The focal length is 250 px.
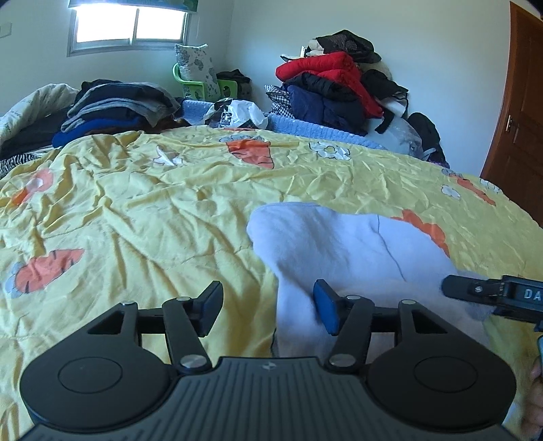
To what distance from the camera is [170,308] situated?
87mm

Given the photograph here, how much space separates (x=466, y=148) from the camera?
4.829 ft

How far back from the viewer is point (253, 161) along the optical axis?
41.7 centimetres

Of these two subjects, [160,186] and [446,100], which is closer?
[160,186]

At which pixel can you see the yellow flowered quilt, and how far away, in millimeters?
(170, 210), 260 millimeters

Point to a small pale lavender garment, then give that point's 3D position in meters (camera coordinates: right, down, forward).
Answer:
(339, 248), at (0.059, 0.019, 0.205)

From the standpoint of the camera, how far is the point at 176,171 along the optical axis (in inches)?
13.24

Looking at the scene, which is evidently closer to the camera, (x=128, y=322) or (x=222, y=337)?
(x=128, y=322)

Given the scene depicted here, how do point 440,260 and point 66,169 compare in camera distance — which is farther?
point 66,169

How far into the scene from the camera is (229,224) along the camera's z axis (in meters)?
0.257

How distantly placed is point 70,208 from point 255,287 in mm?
248

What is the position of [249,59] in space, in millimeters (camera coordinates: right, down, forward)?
(-186, -1659, 2147)

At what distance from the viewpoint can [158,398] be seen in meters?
0.044

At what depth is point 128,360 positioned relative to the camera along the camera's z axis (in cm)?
5.4

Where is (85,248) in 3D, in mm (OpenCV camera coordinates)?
(-176, 22, 197)

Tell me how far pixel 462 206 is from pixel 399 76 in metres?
1.716

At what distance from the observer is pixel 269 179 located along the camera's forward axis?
359 mm

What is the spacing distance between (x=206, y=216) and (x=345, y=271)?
0.151 meters
